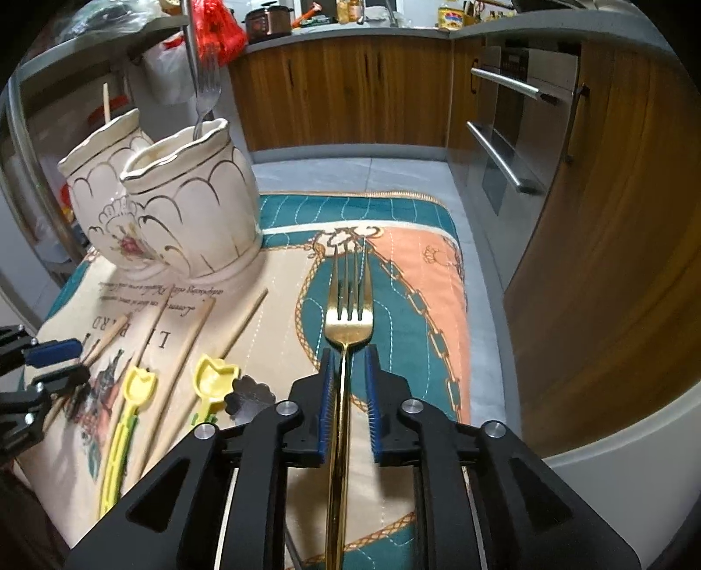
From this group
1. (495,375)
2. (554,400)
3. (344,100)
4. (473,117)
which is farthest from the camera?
(344,100)

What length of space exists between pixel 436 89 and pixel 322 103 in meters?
0.610

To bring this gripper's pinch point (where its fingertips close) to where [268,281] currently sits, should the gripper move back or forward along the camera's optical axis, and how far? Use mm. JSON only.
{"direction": "forward", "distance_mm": 46}

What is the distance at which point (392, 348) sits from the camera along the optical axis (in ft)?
0.446

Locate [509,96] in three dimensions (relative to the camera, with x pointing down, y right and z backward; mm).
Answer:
(-499, 408, -471)

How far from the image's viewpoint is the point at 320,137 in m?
1.367

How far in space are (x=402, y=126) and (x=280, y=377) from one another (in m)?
1.497

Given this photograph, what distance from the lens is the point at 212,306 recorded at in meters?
0.164

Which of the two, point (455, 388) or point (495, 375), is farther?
point (495, 375)

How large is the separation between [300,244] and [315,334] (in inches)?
3.10

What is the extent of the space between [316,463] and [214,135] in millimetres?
159

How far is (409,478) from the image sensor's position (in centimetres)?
9.3

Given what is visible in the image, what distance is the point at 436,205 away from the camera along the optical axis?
0.733 ft

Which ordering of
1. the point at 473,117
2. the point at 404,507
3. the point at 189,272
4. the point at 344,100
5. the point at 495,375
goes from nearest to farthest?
the point at 404,507
the point at 189,272
the point at 495,375
the point at 473,117
the point at 344,100

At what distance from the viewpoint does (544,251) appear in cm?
42.5

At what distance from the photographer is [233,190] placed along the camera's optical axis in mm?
142

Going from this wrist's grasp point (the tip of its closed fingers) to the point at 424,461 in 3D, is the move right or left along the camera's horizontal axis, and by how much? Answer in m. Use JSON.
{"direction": "right", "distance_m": 0.017}

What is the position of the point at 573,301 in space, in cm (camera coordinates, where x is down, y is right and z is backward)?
(2.0, 35.9, -32.7)

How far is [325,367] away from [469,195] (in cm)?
105.9

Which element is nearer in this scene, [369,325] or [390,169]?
[369,325]

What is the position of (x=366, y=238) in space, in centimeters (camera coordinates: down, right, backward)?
(-3.6, 1.1, -18.9)

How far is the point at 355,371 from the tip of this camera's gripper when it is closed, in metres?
0.004

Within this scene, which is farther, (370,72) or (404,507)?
(370,72)

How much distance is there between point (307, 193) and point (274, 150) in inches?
59.06

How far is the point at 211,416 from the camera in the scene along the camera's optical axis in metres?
0.115

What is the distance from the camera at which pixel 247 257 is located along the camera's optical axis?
0.182m

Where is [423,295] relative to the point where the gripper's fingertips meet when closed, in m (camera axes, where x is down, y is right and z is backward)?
(-0.033, 0.042, -0.026)
